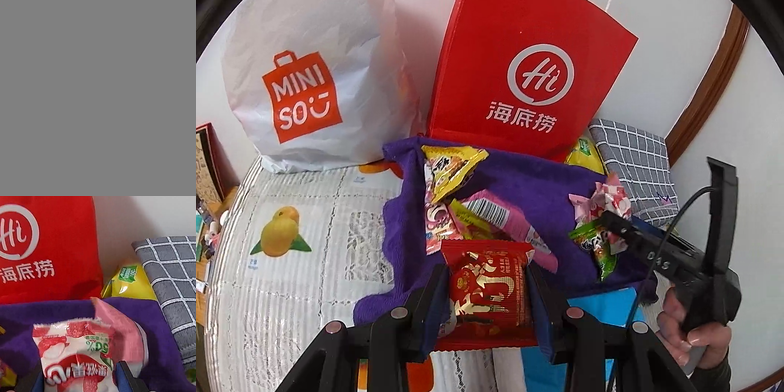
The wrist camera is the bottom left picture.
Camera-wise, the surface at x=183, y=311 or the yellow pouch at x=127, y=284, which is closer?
the surface at x=183, y=311
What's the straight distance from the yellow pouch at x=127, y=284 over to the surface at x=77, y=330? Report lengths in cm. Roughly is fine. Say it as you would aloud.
sixteen centimetres
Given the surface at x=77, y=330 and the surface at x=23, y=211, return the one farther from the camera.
the surface at x=23, y=211
